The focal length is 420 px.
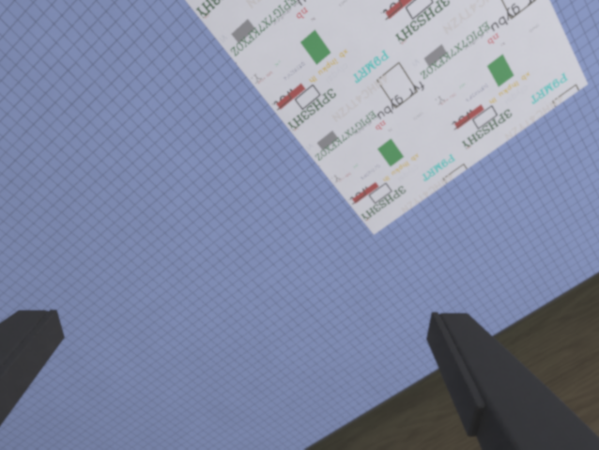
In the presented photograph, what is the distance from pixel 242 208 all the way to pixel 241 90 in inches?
3.87

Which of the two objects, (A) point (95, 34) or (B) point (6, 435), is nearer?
(A) point (95, 34)

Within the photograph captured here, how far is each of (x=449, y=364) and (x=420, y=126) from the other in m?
0.28

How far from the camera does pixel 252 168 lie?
350 mm

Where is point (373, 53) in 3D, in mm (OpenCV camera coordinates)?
(56, -131, 317)

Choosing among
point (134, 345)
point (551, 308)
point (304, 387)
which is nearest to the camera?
point (134, 345)

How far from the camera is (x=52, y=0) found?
0.956 ft

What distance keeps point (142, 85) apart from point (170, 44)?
38mm

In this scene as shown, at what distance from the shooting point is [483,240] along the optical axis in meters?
0.39

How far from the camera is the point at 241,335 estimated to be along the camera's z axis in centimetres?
42.1

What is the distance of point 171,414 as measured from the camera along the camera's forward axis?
460 millimetres

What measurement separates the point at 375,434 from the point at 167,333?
42.4 centimetres

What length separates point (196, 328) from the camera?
0.41 metres

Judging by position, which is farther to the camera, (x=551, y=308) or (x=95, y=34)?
(x=551, y=308)

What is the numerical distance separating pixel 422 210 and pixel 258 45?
0.644 feet

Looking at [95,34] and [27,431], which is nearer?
[95,34]

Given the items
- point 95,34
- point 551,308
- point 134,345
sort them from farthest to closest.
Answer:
point 551,308
point 134,345
point 95,34

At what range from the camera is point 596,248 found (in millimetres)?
401

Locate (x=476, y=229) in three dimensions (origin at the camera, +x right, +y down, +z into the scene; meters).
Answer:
(0.164, 0.004, 0.385)

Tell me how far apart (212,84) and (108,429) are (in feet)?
1.29

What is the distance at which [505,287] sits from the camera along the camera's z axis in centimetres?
41.4

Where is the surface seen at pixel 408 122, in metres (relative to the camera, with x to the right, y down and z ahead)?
(0.089, -0.084, 0.340)

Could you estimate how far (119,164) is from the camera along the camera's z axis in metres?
0.34
